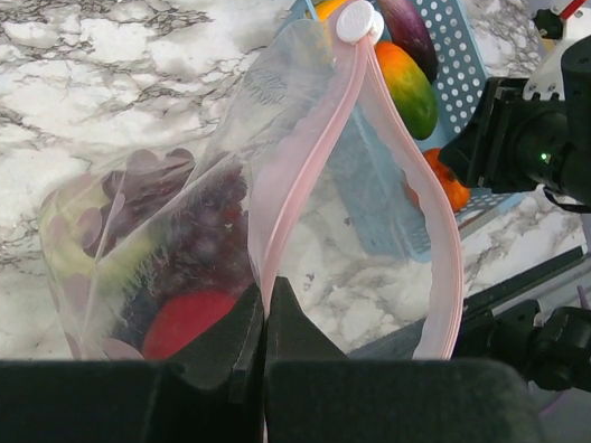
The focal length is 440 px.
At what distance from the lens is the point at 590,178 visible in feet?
0.999

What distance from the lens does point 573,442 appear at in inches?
25.51

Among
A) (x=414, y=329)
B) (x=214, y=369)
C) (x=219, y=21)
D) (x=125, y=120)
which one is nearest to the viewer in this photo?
(x=214, y=369)

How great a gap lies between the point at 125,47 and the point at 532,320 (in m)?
0.618

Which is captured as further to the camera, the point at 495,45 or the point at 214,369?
the point at 495,45

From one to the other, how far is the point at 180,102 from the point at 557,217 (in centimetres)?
60.0

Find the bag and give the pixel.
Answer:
(176, 225)

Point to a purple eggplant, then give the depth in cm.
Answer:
(405, 18), 49.0 cm

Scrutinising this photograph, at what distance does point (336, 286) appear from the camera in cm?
48.5

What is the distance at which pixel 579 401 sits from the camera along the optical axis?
664mm

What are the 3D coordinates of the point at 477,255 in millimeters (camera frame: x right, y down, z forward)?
(247, 47, 596)

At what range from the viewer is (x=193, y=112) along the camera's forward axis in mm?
430

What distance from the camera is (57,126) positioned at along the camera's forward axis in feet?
1.219

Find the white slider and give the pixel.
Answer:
(358, 21)

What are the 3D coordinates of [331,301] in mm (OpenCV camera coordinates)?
(40, 88, 480)

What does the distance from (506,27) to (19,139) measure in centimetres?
68.3

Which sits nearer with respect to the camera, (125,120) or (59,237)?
(59,237)

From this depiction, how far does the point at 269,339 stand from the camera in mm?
91

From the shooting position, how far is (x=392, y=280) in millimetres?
523

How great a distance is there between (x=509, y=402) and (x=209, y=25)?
48.0cm
